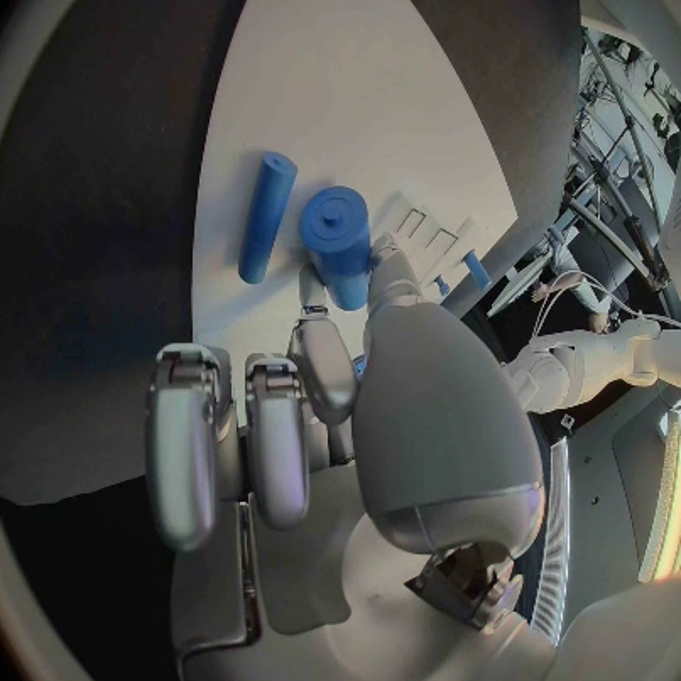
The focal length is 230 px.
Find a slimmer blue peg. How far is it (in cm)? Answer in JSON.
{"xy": [269, 213], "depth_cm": 8.1}
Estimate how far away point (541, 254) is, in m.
1.284
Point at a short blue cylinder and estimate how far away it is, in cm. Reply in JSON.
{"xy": [337, 234], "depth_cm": 9.6}
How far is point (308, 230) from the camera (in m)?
0.099
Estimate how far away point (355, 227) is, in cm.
9.6
